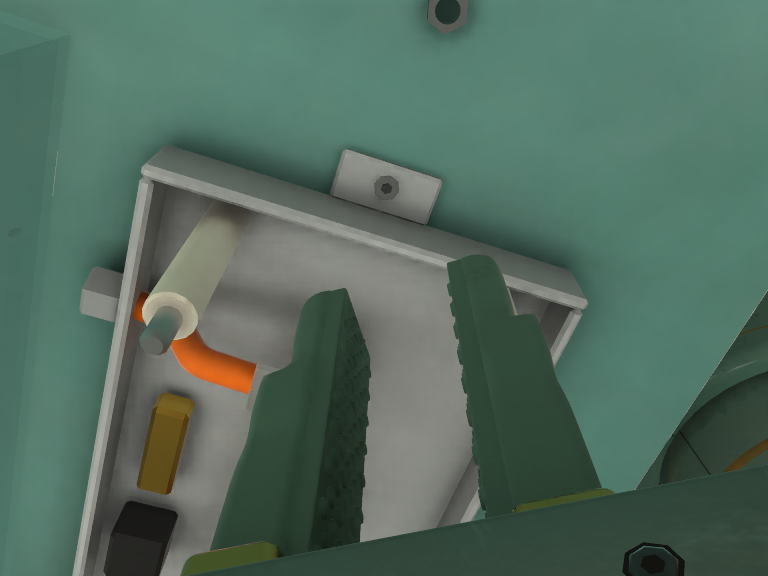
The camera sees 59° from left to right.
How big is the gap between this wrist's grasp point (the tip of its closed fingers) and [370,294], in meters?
0.129

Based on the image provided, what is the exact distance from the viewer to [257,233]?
269 mm

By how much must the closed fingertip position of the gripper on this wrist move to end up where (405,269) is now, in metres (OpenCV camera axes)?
(0.004, -0.013, 0.123)

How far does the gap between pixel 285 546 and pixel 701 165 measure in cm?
23.3

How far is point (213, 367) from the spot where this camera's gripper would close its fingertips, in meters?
0.118

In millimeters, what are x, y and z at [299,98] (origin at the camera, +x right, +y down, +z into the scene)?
(-31, -70, 249)

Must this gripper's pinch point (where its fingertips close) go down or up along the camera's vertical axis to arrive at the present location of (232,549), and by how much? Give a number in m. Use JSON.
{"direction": "down", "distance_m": 0.027}

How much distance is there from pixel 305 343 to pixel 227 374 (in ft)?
0.411

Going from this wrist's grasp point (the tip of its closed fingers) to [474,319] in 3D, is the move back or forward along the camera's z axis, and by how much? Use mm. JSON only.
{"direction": "back", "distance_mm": 31}

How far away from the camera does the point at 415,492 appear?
0.331 m

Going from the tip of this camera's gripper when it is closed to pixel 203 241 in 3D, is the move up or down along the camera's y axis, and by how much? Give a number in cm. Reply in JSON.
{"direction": "up", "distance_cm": 2.1}

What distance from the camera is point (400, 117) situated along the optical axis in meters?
0.252

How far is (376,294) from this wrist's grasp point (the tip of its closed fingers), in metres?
0.129

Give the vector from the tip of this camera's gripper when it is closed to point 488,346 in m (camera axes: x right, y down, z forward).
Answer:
(0.012, 0.004, -0.041)

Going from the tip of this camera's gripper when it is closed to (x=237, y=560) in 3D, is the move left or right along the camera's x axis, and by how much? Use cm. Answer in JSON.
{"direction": "left", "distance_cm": 2.3}

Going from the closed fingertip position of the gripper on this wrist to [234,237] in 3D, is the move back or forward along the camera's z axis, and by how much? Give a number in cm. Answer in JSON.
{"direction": "forward", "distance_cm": 8.8}

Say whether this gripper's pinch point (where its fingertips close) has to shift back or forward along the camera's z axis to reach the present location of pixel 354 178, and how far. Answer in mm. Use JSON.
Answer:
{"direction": "forward", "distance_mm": 106}

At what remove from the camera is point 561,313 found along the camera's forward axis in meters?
0.267

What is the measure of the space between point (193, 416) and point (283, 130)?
0.458 ft

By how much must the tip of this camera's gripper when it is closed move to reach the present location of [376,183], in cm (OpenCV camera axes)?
(-0.8, -4.5, 10.6)
